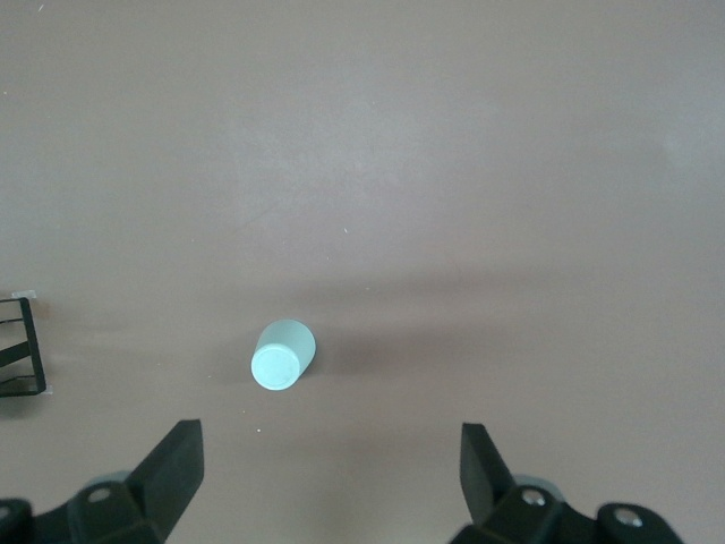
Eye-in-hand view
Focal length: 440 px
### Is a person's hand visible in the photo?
No, none is visible.

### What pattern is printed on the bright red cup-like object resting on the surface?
It is plain pale mint, not red.

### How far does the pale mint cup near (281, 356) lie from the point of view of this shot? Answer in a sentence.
The picture puts the pale mint cup near (281, 356) at a depth of 19.6 inches.

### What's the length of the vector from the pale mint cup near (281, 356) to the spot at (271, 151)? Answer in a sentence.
Taking depth into account, the pale mint cup near (281, 356) and the spot at (271, 151) are 10.0 inches apart.

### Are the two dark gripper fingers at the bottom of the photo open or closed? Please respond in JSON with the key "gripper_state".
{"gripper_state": "open"}

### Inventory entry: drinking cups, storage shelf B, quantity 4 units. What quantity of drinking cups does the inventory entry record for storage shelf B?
The inventory entry records a quantity of 4 units.

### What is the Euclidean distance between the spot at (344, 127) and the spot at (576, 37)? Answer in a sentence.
In the real scene, the spot at (344, 127) and the spot at (576, 37) are separated by 11.9 inches, point to point.

